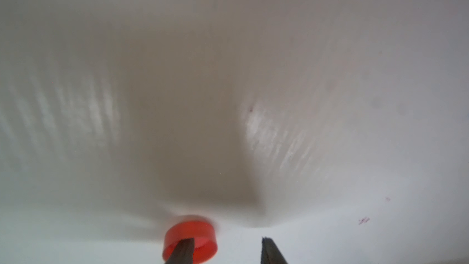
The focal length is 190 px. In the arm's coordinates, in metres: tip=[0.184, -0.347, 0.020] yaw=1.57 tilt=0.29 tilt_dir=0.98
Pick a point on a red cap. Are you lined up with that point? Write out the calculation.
Red cap: at (192, 229)
Going straight down, the gripper lands at: (223, 235)
Gap right in the image: about -0.015 m
Gap up in the image: about 0.016 m
Image right, in the arm's axes = (cos(yaw), sin(yaw)) = (cos(1.57), sin(1.57)) = (0.001, 1.000)
Image up, in the arm's axes = (-sin(yaw), cos(yaw)) = (-1.000, 0.001)
Move = gap right * image right + gap up * image up = -0.015 * (0.001, 1.000) + 0.016 * (-1.000, 0.001) = (-0.016, -0.015) m
New position = tip + move = (0.184, -0.347) + (-0.016, -0.015) = (0.168, -0.362) m
Distance to move = sqrt((-0.016)^2 + (-0.015)^2) = 0.022 m
Lined up (within 0.02 m)? 0.022 >= 0.02, so no
